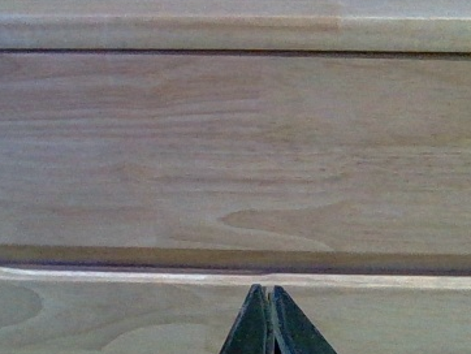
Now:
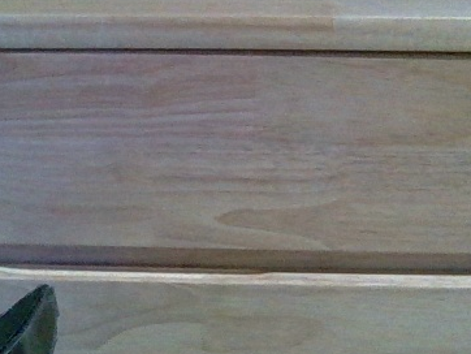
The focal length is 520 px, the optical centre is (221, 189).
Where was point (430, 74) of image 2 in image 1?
[434, 75]
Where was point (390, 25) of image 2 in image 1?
[395, 26]
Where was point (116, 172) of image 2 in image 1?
[119, 173]
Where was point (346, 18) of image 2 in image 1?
[351, 19]
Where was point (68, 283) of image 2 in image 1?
[71, 283]
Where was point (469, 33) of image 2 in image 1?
out of view
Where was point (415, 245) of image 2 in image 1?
[419, 246]
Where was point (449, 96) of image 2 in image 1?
[454, 97]
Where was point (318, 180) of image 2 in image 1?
[322, 181]
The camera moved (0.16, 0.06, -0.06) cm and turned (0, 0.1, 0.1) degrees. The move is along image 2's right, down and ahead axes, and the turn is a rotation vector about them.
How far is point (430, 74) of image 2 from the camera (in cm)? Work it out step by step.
Same point in image 1: (434, 75)
Lens distortion: small
Without the rotation = (434, 75) rotated by (0, -0.1, -0.1) degrees = (433, 75)
Shift in x = 433 − 430 = 3 px, too small to triangulate
Depth ≈ 27.9 cm
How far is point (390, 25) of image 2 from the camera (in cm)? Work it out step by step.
Same point in image 1: (395, 26)
Lens distortion: small
Without the rotation = (395, 26) rotated by (0, -0.1, -0.1) degrees = (394, 26)
Shift in x = 394 − 390 = 4 px, too small to triangulate
Depth ≈ 26.6 cm
